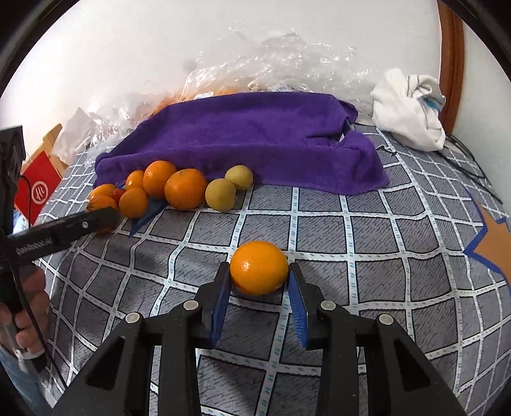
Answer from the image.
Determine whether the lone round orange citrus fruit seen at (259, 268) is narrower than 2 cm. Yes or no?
No.
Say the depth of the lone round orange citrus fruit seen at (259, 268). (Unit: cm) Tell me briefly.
10.1 cm or so.
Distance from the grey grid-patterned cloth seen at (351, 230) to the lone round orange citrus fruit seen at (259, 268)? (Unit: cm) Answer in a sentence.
They're about 8.2 cm apart.
